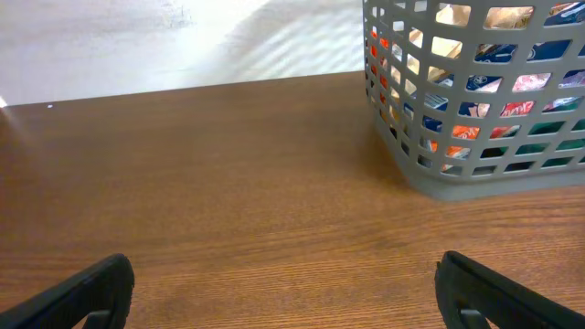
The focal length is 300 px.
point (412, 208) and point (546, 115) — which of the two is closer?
point (546, 115)

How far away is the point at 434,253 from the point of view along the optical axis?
0.891 feet

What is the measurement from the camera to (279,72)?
0.602 metres

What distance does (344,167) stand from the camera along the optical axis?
377 mm

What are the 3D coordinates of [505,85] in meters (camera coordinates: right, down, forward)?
(0.157, -0.060, 0.218)

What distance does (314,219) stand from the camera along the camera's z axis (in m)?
0.314

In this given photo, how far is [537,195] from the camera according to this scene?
12.51 inches

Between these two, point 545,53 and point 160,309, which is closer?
point 545,53

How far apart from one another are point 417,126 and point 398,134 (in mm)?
52

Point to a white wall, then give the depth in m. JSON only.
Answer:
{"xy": [183, 41], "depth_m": 0.551}

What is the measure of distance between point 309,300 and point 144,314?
13.8 centimetres

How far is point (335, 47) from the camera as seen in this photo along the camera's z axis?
22.67 inches

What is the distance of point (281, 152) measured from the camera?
411 millimetres

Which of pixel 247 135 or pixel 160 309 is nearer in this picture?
pixel 160 309

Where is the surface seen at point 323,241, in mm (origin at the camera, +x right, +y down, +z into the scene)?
(29, 74, 291)

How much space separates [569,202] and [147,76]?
678 mm

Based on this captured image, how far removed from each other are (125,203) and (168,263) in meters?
0.118

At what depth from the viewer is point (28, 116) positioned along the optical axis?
1.843 feet
